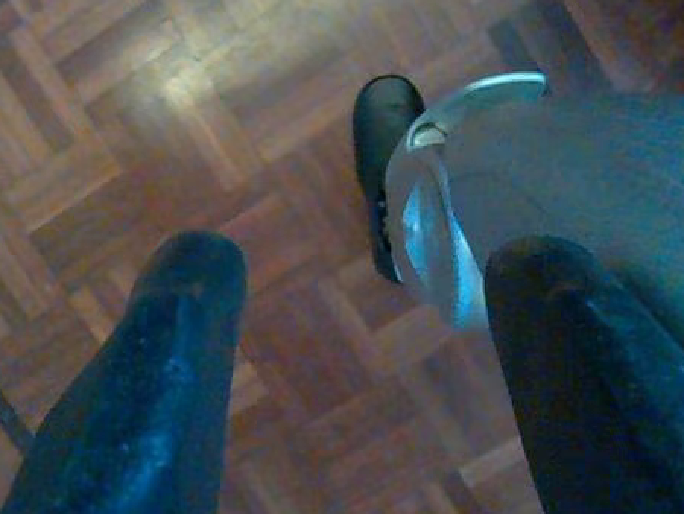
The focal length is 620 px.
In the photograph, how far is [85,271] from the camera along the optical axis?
0.65 metres

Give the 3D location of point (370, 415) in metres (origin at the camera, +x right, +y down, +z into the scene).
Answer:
(0.029, 0.175, 0.684)

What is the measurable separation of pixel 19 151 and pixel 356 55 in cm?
36.7

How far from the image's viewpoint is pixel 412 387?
67.6cm

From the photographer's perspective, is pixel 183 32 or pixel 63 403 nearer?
pixel 63 403

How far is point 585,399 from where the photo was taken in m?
0.07

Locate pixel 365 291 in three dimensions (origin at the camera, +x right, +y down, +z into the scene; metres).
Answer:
(0.023, 0.036, 0.654)

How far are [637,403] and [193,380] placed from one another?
4.5 cm

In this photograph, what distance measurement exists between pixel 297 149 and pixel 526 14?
26.3cm

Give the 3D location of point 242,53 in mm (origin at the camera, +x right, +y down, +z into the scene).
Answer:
(-102, -205, 602)

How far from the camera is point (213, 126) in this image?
617 mm

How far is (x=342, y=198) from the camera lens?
63.1 centimetres

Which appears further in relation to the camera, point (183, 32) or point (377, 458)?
point (377, 458)

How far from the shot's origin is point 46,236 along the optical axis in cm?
64.2

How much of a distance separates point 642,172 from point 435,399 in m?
0.59

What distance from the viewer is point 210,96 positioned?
24.05 inches

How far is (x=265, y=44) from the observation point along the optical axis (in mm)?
599

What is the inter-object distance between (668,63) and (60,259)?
25.87 inches

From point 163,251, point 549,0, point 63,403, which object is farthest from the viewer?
point 549,0

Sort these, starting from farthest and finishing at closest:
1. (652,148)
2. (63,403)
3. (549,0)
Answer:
(549,0) > (652,148) > (63,403)

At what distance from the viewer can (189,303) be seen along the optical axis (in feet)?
0.24

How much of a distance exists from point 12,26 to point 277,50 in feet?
0.90

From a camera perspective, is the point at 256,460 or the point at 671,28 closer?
the point at 671,28
